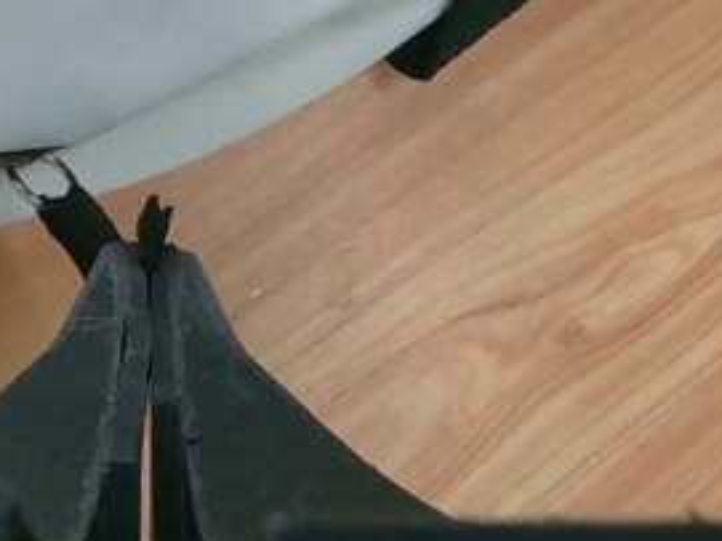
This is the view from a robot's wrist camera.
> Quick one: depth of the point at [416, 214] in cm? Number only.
22.2
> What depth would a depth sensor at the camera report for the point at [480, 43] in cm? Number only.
22.5
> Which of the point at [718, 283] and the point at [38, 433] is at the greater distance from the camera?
point at [718, 283]
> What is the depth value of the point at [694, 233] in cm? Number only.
24.2
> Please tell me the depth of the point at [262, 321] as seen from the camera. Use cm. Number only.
21.3
